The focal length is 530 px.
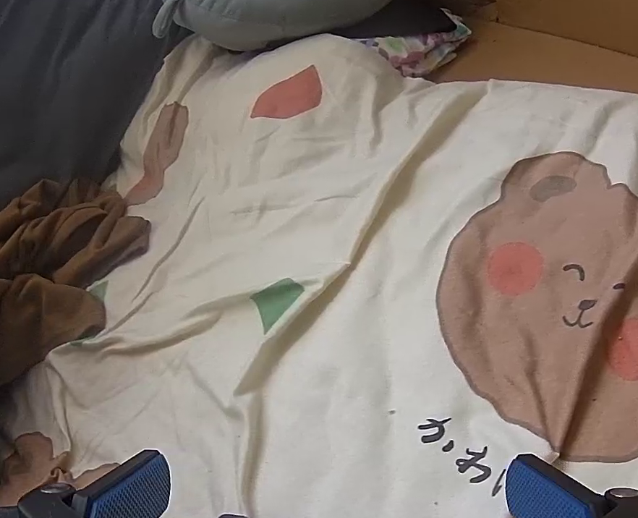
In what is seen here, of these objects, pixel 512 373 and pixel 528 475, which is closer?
pixel 528 475

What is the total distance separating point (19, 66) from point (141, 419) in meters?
0.448

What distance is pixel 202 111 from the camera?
53.9cm

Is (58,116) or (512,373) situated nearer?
(512,373)

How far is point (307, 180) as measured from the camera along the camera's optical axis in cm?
44.2

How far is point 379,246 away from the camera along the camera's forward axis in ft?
1.196

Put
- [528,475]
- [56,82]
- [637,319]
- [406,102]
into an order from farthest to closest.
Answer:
[56,82]
[406,102]
[637,319]
[528,475]

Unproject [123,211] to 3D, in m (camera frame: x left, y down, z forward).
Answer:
(0.206, -0.053, 0.547)

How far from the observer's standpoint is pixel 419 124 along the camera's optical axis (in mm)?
432

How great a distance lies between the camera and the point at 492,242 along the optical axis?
0.324m

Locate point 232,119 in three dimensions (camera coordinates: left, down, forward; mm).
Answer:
(83, -134, 504)

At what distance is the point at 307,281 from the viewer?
14.25 inches

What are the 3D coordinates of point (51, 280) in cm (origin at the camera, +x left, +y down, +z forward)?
(26.1, 1.5, 48.5)

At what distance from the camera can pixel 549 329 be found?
0.881ft

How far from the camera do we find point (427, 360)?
288 millimetres

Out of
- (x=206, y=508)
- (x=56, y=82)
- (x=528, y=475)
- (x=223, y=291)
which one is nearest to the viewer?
(x=528, y=475)

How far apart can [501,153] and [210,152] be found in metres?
0.274

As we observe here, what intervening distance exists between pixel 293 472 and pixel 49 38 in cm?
55.6

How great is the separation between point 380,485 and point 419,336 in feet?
0.290

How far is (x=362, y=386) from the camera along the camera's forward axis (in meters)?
0.295

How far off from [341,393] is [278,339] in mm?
64

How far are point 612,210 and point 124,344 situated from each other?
36.8cm

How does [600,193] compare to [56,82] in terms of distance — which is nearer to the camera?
[600,193]
